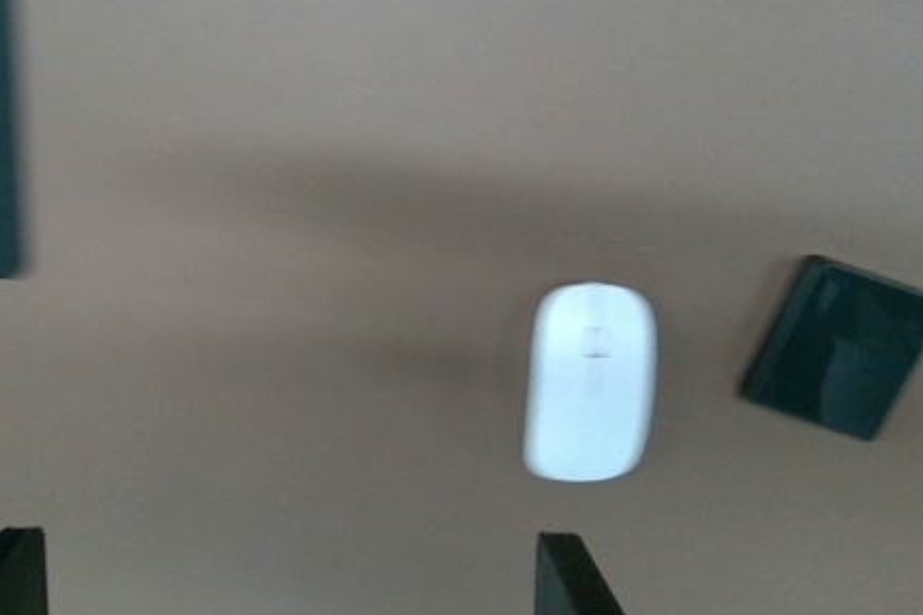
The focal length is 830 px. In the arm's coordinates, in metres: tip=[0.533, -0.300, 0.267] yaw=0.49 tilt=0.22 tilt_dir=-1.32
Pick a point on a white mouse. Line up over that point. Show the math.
White mouse: at (592, 365)
Where the gripper would land: (351, 198)
Error right in the picture ≈ 0.124 m
Error up in the picture ≈ -0.084 m
Picture right, in the arm's axes = (cos(yaw), sin(yaw)) = (cos(0.49), sin(0.49)) = (0.882, 0.471)
Picture up, in the arm's axes = (-sin(yaw), cos(yaw)) = (-0.471, 0.882)
Move = error right · picture right + error up · picture up = 0.124 · (0.882, 0.471) + (-0.084) · (-0.471, 0.882) = (0.149, -0.016) m
Target = tip + move = (0.533, -0.300) + (0.149, -0.016) = (0.682, -0.316) m
Distance to move = √(0.149² + (-0.016)²) = 0.150 m
Lined up already (within 0.02 m)? 0.150 ≥ 0.02, so no
